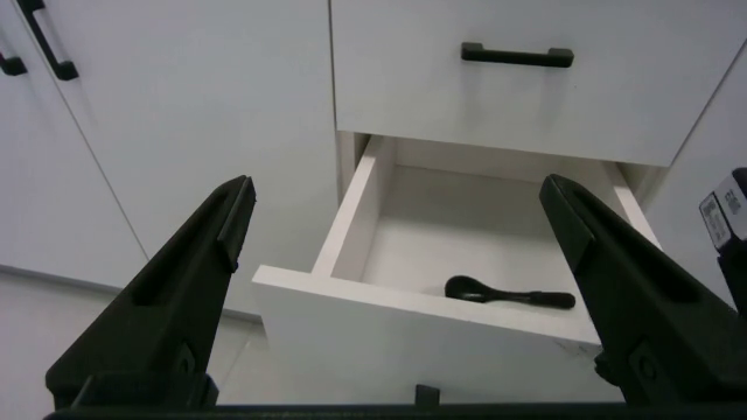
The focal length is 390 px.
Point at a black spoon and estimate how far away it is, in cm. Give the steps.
Pixel: (465, 289)
Endpoints: (445, 284), (573, 306)
Size in pixels = sqrt((573 - 445)^2 + (306 - 284)^2) = 130 px
Real size: about 16.0 cm
Depth = focal length * real size / size in pixels = 390 * 16.0 / 130 = 48.0 cm
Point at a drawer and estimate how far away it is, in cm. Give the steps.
Pixel: (611, 109)
Endpoints: (335, 82), (718, 82)
Size in pixels = 718 - 335 = 383 px
Real size: about 37.3 cm
Depth = focal length * real size / size in pixels = 390 * 37.3 / 383 = 38.0 cm
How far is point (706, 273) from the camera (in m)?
0.49
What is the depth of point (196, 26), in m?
0.42
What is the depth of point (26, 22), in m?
0.46
